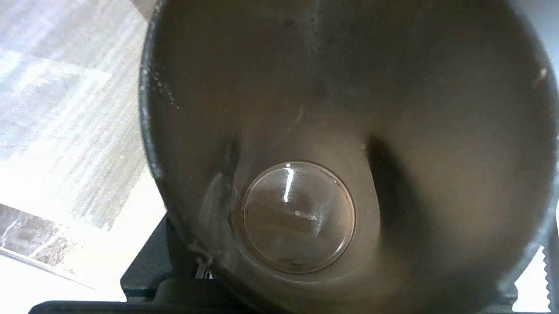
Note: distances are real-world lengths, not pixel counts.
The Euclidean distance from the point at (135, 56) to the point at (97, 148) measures 0.062 m.
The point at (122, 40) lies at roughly 0.160 m from the camera.
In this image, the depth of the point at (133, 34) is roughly 0.164 m.
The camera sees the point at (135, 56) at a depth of 0.171 m.
